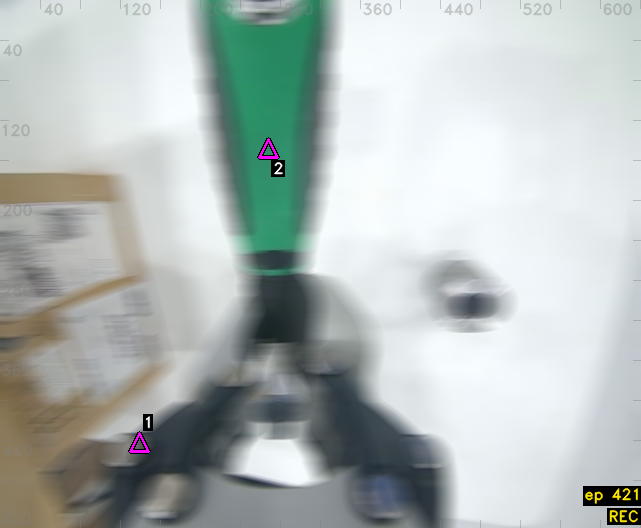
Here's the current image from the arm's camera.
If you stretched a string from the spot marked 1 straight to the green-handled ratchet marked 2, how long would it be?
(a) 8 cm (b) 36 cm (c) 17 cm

a

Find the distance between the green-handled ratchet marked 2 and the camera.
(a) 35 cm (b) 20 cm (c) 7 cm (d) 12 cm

c

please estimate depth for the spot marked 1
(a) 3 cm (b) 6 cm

b

